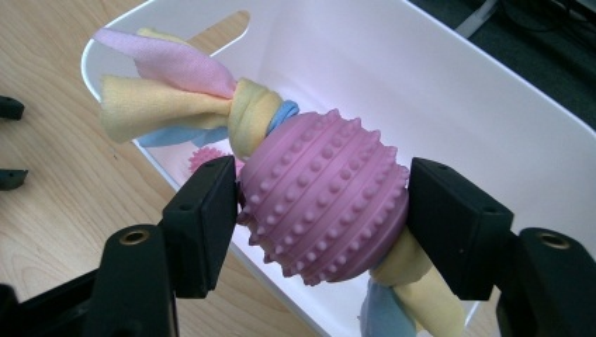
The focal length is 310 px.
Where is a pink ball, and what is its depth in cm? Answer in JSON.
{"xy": [324, 179], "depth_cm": 8.6}
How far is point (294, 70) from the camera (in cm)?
31.3
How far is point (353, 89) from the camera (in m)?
0.281
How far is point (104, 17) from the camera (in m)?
0.354
